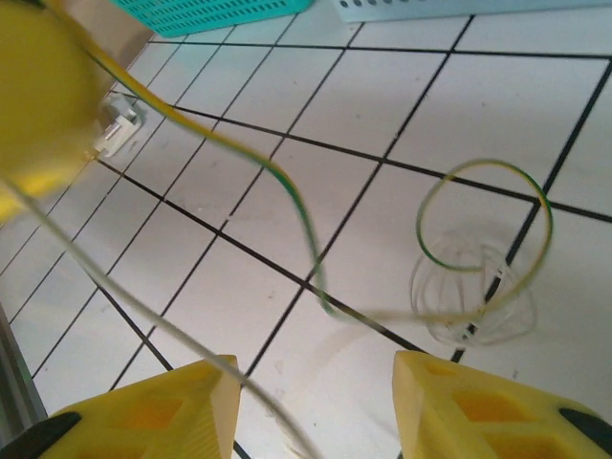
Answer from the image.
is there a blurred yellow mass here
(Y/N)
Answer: Y.
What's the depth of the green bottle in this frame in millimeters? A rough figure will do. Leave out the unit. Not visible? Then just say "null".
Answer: null
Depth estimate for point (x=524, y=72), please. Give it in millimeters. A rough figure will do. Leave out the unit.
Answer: 237
